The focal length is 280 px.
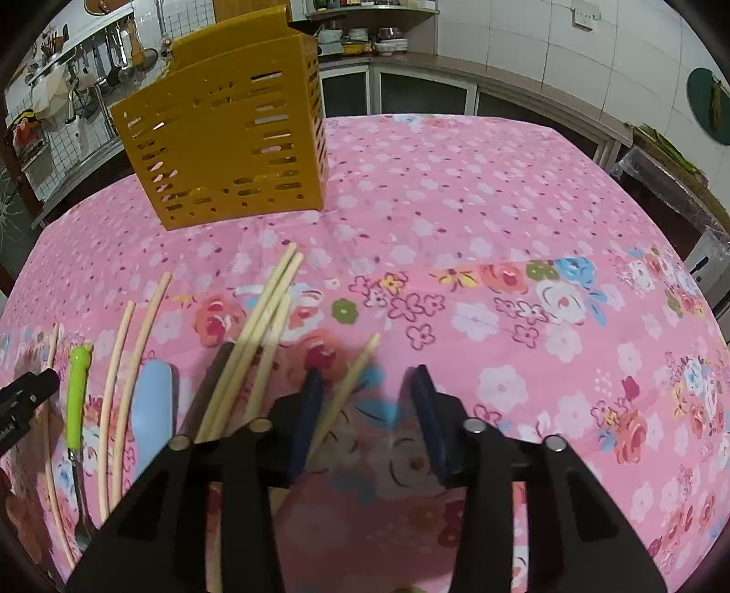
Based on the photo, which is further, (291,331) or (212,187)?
(212,187)

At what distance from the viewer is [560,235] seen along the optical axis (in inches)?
7.21

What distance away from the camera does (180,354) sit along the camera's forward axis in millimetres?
132

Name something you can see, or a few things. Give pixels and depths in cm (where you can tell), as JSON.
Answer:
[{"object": "dark stick-like utensil", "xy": [209, 387], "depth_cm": 12.1}, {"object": "yellow slotted utensil holder", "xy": [228, 137], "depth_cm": 14.7}, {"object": "light blue spoon", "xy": [150, 411], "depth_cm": 10.5}, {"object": "green-handled fork", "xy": [77, 387]}]

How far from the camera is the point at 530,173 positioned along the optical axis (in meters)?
0.243

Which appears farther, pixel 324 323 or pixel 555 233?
pixel 555 233

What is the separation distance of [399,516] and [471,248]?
15.7 centimetres

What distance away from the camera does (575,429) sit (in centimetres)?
10.2

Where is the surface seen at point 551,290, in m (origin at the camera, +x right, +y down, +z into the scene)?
(0.118, -0.006, 0.151)

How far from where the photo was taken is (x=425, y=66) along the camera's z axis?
781 millimetres

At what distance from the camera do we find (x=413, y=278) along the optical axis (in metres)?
0.158

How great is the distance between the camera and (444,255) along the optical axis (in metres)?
0.169

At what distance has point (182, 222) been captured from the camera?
199mm

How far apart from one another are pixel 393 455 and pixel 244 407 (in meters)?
0.072

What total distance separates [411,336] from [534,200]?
0.183 metres

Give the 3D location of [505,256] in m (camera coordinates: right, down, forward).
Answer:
(0.092, -0.029, 0.168)

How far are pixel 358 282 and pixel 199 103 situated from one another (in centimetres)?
15.8

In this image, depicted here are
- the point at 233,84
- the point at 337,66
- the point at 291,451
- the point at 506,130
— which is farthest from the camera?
the point at 337,66
